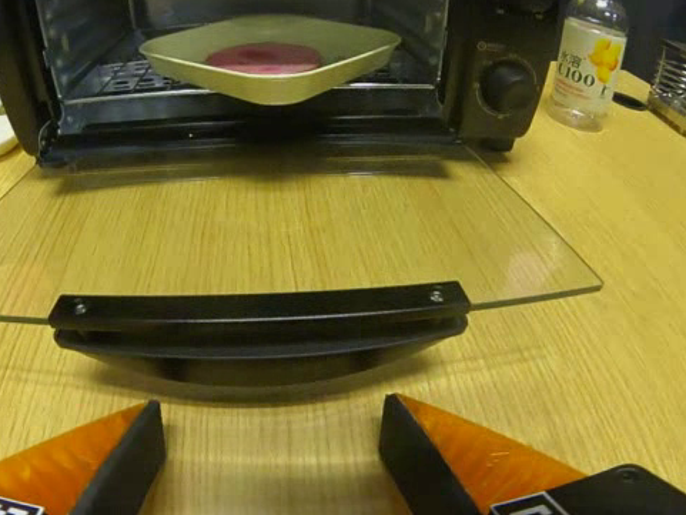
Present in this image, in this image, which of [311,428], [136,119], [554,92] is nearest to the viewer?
[311,428]

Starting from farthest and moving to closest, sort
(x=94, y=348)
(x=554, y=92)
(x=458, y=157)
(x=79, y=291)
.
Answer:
(x=554, y=92) → (x=458, y=157) → (x=79, y=291) → (x=94, y=348)

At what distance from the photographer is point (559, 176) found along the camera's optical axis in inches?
11.50

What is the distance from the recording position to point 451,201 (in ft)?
0.851

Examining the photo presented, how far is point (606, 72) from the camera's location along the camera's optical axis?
0.310m

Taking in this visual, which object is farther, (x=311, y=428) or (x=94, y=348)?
(x=311, y=428)

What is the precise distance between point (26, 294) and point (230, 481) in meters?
0.141

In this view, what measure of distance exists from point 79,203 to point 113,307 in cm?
14.9

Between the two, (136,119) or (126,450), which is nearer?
(126,450)

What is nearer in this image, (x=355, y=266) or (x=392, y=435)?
(x=392, y=435)

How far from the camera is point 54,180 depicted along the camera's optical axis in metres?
0.255

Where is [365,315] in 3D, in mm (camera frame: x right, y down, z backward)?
(7, 20, -139)

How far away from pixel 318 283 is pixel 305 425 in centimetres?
7.6

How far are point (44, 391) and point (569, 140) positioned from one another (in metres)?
0.399

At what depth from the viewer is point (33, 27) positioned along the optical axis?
7.33 inches

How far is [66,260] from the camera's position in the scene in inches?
7.96

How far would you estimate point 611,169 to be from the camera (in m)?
0.307

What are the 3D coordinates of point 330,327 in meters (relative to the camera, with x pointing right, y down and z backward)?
(-0.004, 0.025, -0.140)

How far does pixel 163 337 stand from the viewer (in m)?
0.134

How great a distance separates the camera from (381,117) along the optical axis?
0.862ft

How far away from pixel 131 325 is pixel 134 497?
0.200ft

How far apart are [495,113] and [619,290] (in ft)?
0.461

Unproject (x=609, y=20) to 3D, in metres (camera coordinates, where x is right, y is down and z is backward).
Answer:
(0.233, -0.211, -0.283)
